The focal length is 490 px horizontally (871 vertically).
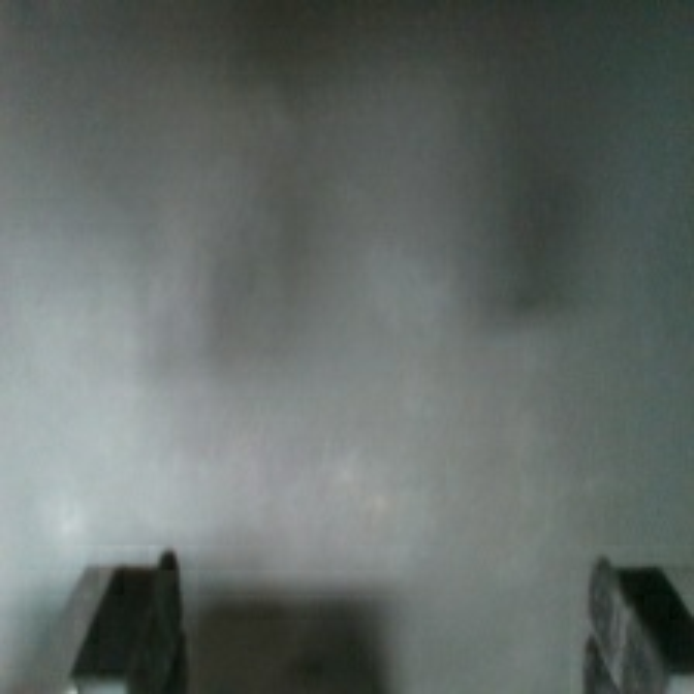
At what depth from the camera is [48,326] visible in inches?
3.77

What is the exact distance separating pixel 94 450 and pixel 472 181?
0.273 ft

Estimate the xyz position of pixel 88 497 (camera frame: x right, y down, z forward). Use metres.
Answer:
(-0.056, 0.019, 0.105)

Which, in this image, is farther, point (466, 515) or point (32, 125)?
point (466, 515)

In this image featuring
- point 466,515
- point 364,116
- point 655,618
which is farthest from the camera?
point 466,515

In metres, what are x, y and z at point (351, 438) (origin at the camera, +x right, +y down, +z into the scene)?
(0.000, 0.012, 0.107)

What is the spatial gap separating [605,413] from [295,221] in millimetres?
73

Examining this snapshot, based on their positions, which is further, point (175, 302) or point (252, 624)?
point (252, 624)

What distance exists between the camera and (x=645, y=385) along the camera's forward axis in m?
0.11

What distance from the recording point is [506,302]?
0.10 meters

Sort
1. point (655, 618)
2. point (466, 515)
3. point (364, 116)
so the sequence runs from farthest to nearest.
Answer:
point (466, 515) → point (364, 116) → point (655, 618)

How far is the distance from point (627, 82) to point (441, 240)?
3.8 cm

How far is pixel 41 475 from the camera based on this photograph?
0.339ft

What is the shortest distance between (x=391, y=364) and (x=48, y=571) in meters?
0.08

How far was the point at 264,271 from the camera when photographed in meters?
0.10

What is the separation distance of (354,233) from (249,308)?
0.074 feet

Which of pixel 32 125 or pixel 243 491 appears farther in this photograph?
pixel 243 491

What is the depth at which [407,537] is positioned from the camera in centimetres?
11.4

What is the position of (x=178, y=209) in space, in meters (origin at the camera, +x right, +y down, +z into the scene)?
(-0.033, -0.014, 0.092)

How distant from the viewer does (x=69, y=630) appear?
0.07 meters

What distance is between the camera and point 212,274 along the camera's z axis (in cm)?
9.5

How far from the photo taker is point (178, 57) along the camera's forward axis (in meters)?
0.09

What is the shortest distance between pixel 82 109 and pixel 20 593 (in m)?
0.07
